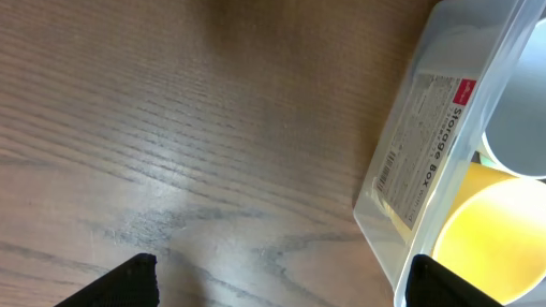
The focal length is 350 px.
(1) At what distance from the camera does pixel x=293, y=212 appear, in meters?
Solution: Approximately 0.256 meters.
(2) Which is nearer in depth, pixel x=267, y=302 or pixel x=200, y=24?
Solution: Pixel x=200, y=24.
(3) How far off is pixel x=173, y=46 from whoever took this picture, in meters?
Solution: Approximately 0.211 meters.
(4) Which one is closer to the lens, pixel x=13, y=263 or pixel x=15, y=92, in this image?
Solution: Pixel x=15, y=92.
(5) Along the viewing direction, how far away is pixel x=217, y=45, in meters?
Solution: Approximately 0.214 meters.
